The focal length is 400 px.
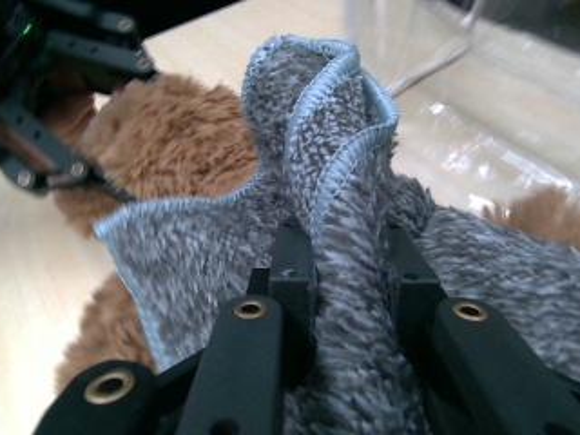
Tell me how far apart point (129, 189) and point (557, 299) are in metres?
0.17

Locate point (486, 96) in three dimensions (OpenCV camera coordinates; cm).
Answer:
(18.2, -11.2, 36.0)

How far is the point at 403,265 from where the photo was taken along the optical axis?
0.08 meters

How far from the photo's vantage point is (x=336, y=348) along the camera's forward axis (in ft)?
0.24

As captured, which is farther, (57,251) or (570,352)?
(57,251)

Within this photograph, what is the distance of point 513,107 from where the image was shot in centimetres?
34.7

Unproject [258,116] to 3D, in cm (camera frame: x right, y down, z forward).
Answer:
(-1.0, -3.3, 13.0)

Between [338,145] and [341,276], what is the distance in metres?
0.03

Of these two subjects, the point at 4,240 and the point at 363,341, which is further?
the point at 4,240

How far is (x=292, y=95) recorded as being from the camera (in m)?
0.12

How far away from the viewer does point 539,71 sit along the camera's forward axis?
376mm

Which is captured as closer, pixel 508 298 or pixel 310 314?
pixel 310 314

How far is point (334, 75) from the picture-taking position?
0.325ft

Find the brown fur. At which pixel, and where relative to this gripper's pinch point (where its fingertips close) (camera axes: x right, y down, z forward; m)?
(165,136), offset (-0.068, -0.044, 0.070)

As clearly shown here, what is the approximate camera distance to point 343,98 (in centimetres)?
9.7

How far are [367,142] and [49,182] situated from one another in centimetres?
15.9

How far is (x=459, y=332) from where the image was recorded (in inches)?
2.43

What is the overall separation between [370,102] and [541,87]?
34.7cm

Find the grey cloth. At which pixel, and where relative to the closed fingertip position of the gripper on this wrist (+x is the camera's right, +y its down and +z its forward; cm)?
[339,171], offset (0.1, -1.7, -2.3)
